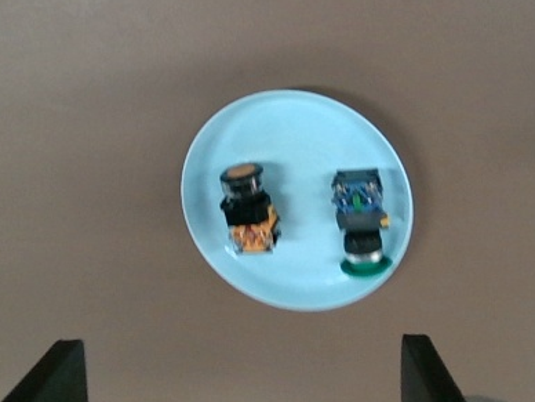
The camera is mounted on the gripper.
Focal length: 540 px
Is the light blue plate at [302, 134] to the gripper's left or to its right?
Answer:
right
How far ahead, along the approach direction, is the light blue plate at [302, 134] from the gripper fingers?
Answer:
25.7 cm
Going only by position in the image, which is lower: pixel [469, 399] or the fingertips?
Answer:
pixel [469, 399]
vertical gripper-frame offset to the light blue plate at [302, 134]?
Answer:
4.9 cm up
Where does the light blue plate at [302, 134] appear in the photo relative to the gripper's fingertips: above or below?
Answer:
above
